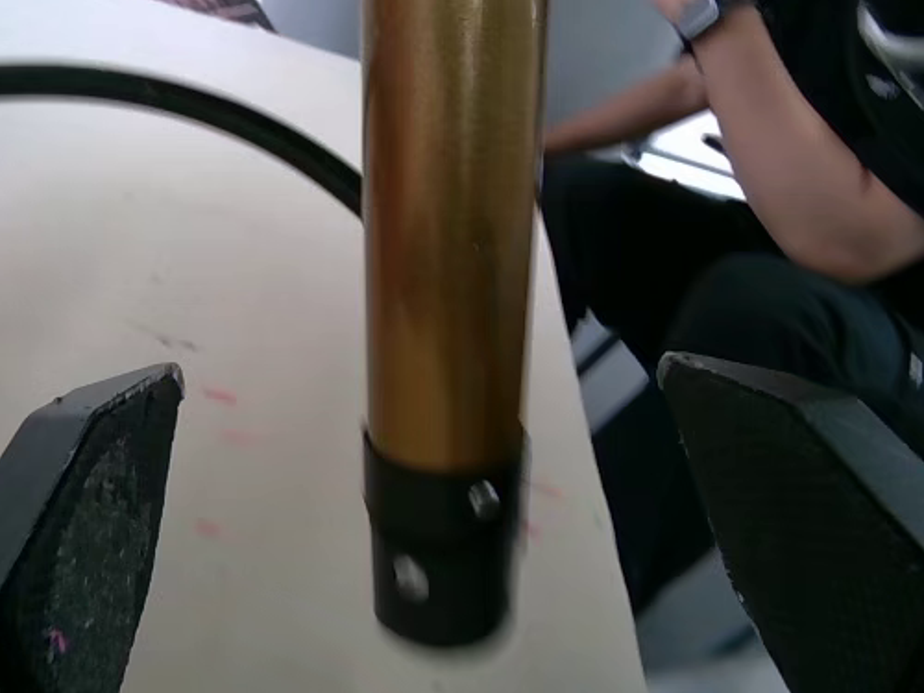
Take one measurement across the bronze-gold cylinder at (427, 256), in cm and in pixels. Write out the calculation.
Physical size ≈ 2.4 cm
Opposite edges: (366, 256), (531, 256)
Size in pixels = 531 - 366 = 165 px
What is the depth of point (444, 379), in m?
0.097
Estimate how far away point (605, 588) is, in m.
0.222
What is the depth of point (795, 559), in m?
0.074
